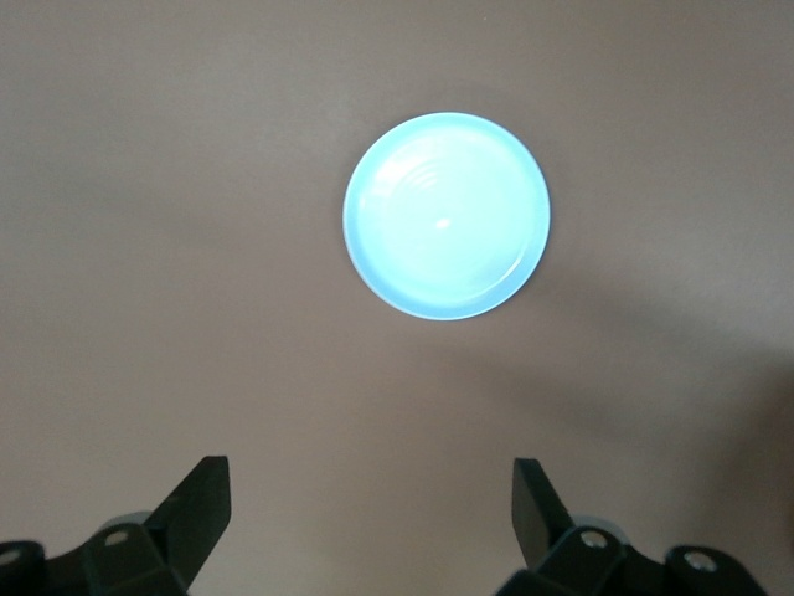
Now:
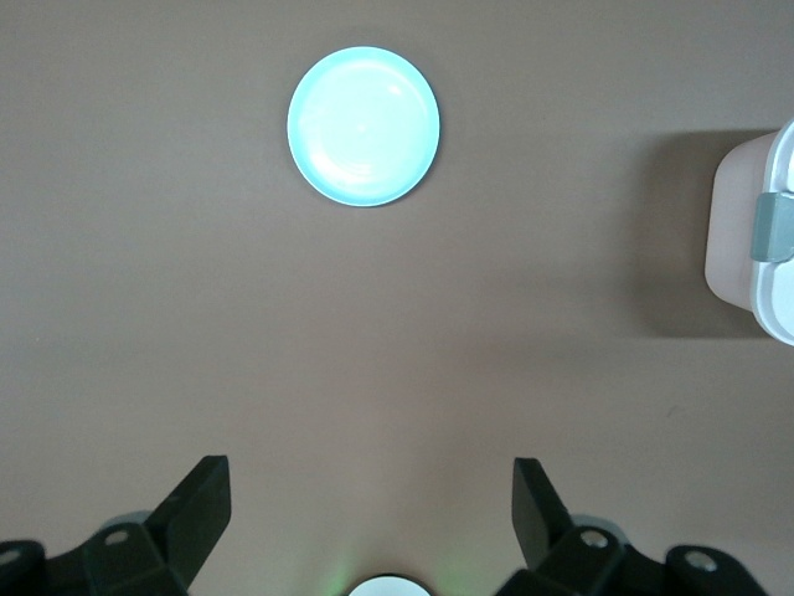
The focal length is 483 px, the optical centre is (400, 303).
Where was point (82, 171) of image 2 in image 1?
[86, 143]
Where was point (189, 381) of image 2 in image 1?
[137, 426]
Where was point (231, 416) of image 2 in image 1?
[173, 482]
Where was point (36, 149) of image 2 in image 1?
[39, 97]
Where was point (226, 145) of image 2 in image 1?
[268, 174]
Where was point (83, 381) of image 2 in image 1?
[16, 382]
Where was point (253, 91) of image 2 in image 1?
[324, 120]
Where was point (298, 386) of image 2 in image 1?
[261, 479]
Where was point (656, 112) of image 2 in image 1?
out of view
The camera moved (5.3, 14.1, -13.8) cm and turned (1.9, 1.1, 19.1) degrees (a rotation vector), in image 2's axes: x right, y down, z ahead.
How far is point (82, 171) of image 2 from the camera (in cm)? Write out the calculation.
Match in image 1: (86, 143)
Lens distortion: small
With the camera's turn undone = (86, 143) rotated by (-1.9, -1.1, -19.1) degrees = (42, 272)
Parallax in y = 272 − 171 = 101 px
Pixels from centre = 272 − 303 = -31 px
Depth = (focal length × move down − pixels from centre × move ahead) ÷ parallax = (483 × 14.1 − (-31) × (-13.8)) ÷ 101 = (6810.3 − 427.8) ÷ 101 = 6382.5 ÷ 101 = 63.2 cm
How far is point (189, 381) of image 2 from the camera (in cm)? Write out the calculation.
Match in image 1: (137, 426)
Lens distortion: small
With the camera's turn undone = (137, 426) rotated by (-1.9, -1.1, -19.1) degrees = (181, 527)
Parallax in y = 527 − 381 = 146 px
Pixels from centre = 527 − 303 = 224 px
Depth = (focal length × move down − pixels from centre × move ahead) ÷ parallax = (483 × 14.1 − 224 × (-13.8)) ÷ 146 = (6810.3 − (-3091.2)) ÷ 146 = 9901.5 ÷ 146 = 67.8 cm
